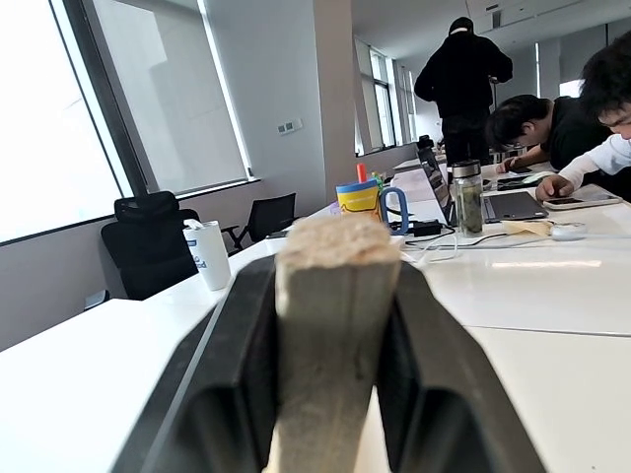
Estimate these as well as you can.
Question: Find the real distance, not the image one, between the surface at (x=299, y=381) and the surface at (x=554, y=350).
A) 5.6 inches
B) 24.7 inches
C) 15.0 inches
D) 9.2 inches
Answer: C) 15.0 inches

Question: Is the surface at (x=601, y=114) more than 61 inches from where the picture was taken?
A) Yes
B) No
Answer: B) No

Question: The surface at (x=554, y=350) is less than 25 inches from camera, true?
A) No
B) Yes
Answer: B) Yes

